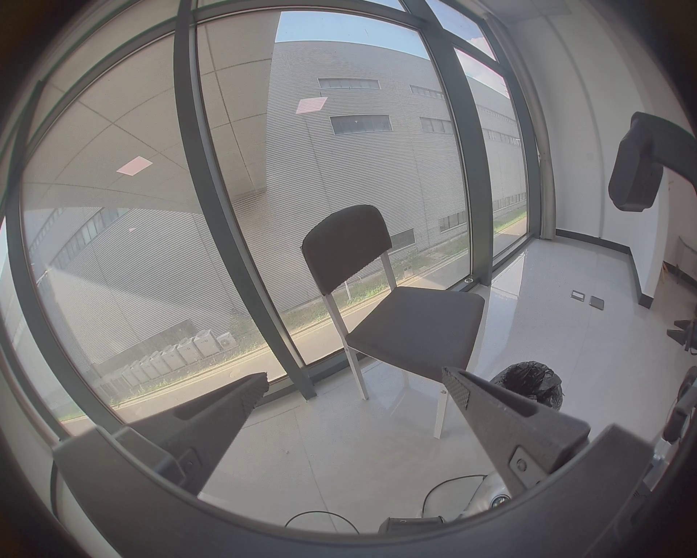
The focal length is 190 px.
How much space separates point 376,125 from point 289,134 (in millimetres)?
447

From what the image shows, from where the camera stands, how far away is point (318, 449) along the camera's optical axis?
0.609m

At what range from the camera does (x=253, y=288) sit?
2.015 feet

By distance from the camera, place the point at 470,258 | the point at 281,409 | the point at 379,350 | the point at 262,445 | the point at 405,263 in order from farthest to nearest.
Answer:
the point at 470,258
the point at 405,263
the point at 281,409
the point at 262,445
the point at 379,350

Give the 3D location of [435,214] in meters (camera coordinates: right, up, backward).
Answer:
(0.552, 0.416, -1.086)

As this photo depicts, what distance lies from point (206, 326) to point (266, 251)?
17.52 inches

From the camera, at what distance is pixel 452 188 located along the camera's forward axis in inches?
43.03

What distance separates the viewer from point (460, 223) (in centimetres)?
120.4

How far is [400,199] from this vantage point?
0.957 meters

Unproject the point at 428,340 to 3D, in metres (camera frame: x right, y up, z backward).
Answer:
(0.222, -0.167, -0.482)

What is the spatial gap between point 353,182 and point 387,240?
0.345m

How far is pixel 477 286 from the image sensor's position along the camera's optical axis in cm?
132.6

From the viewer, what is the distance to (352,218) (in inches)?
23.68

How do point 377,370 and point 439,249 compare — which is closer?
point 377,370

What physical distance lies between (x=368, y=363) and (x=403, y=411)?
341 mm

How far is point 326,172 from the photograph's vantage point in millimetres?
764

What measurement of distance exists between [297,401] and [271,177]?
1067mm

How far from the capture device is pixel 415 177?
37.64 inches

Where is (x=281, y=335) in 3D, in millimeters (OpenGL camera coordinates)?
(-272, -223, -717)

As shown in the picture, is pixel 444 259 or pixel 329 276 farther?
pixel 444 259

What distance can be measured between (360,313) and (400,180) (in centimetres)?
76.3

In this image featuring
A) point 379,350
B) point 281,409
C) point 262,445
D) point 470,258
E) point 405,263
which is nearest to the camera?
point 379,350

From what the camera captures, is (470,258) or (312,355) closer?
(312,355)
